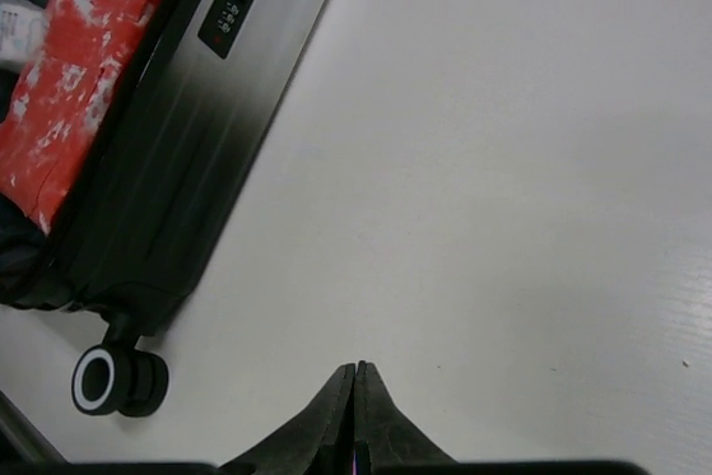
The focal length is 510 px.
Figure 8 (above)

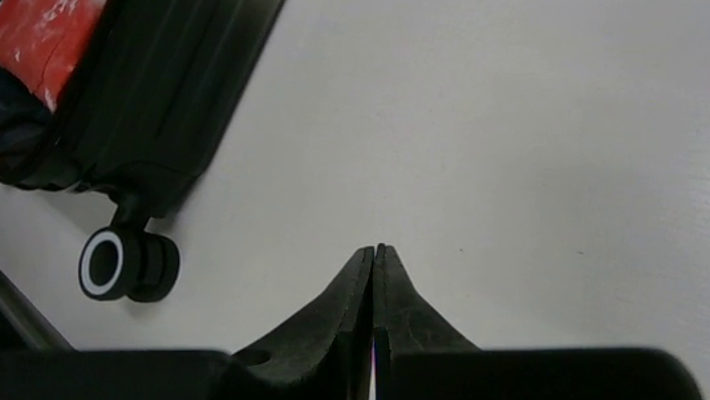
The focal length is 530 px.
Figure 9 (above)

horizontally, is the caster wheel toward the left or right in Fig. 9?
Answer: Left.
